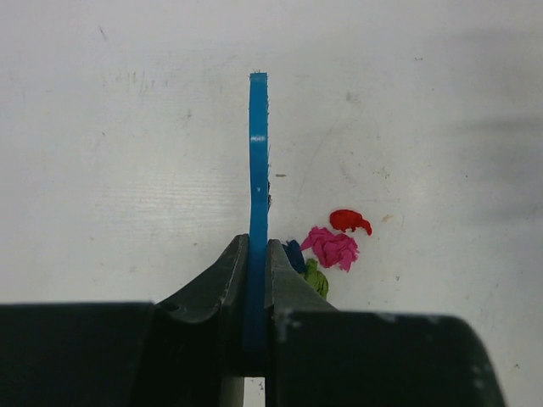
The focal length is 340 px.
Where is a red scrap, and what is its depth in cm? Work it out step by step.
Position in the image: (344, 220)
Edges: (329, 218), (369, 223)
Span in the image = √((369 - 329)² + (223 - 218)²) = 40 px
Physical span ≈ 4.8 cm
Distance = focal length · physical span / span in the image = 340 · 4.8 / 40 = 40.8 cm
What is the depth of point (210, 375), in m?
0.06
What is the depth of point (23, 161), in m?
0.35
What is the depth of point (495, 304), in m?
0.41
